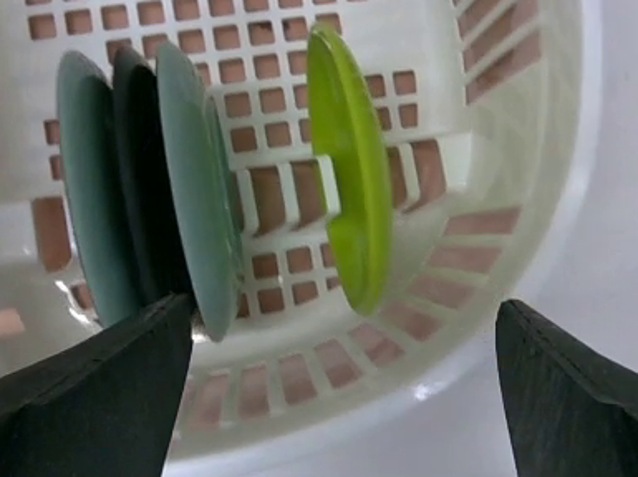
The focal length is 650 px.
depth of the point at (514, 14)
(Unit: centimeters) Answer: 33.2
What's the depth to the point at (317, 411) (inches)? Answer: 10.5
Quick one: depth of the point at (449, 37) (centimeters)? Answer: 41.0
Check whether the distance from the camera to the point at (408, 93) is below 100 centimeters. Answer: yes
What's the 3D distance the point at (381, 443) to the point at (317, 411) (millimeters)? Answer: 173
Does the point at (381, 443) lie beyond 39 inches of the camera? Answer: no
